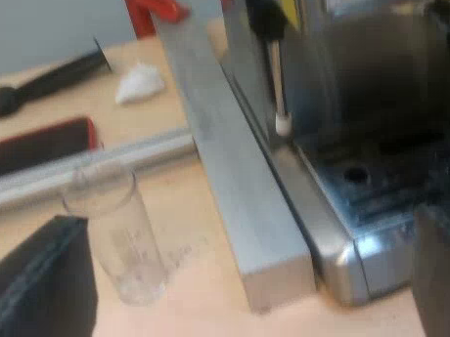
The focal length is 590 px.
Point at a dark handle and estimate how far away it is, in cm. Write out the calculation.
Position in the image: (73, 72)
Edges: (17, 97), (103, 54)
Apparent size = √((103 - 17)² + (97 - 54)²) = 96 px
True size ≈ 11.2 cm
Depth = focal length × true size / apparent size = 590 × 11.2 / 96 = 68.8 cm
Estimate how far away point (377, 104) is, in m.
0.503
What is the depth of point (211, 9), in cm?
90.6
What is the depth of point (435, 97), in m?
0.511
